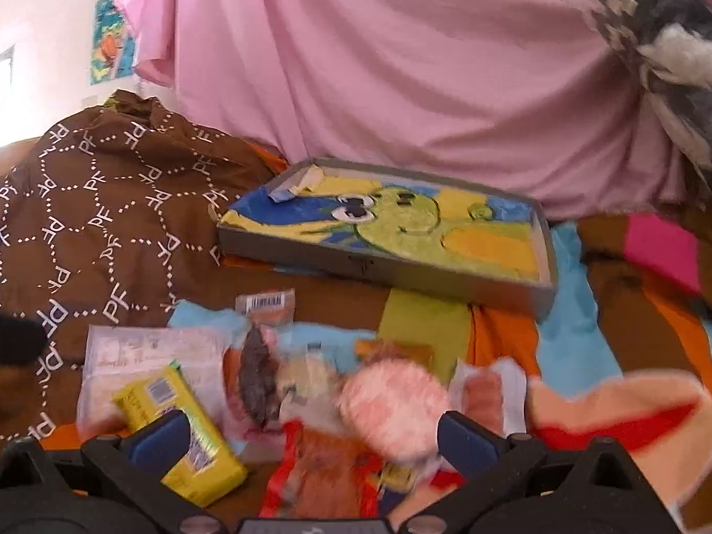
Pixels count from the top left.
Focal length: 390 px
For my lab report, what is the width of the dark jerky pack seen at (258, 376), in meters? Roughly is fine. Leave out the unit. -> 0.03
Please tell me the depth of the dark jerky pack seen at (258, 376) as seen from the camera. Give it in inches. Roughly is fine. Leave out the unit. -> 11
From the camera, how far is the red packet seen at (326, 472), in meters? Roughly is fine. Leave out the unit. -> 0.21
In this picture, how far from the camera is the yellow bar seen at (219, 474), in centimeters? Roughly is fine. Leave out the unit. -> 22
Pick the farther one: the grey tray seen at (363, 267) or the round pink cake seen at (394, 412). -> grey tray
